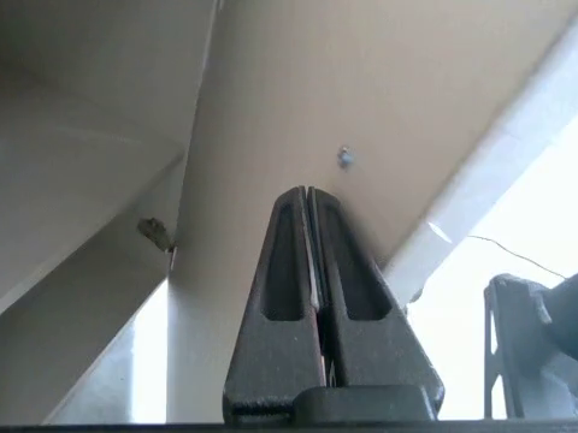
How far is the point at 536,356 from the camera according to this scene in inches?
14.96

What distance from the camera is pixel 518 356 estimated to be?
37.9 cm

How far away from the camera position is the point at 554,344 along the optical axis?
0.388 m

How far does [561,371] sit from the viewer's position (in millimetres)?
371

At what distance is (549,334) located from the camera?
395 mm

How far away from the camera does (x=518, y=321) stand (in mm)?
404

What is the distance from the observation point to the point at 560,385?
0.364 meters

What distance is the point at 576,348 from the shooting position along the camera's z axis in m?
0.376
